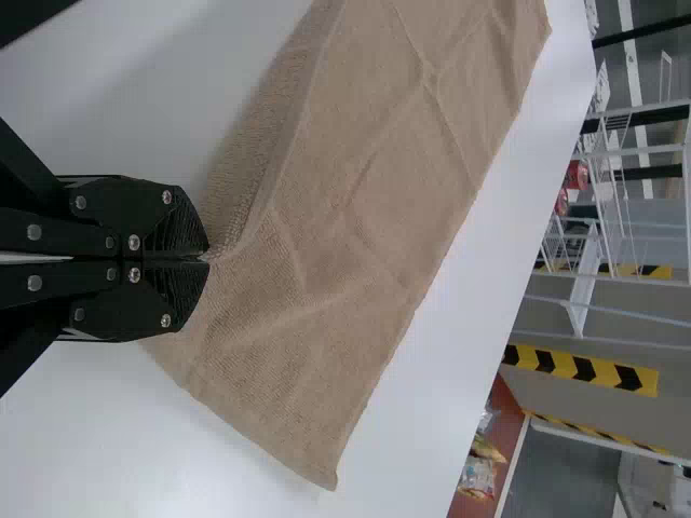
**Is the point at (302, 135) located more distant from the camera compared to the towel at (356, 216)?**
No

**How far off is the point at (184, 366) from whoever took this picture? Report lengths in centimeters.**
~27.3 cm

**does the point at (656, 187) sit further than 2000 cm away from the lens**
No

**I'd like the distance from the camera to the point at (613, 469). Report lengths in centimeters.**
~510.8 cm

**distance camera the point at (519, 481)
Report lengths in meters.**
~2.896 m

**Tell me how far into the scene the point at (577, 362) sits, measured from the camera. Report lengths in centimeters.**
~213.7 cm

